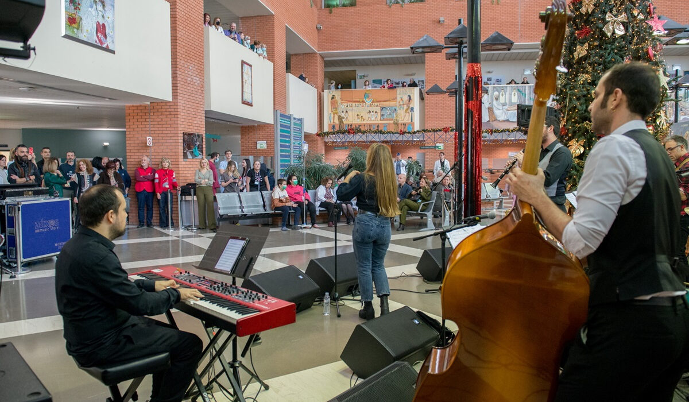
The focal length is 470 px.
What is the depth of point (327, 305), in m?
4.695
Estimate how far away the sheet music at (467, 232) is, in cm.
274.0
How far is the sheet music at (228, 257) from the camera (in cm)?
318.2
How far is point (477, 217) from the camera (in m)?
2.623
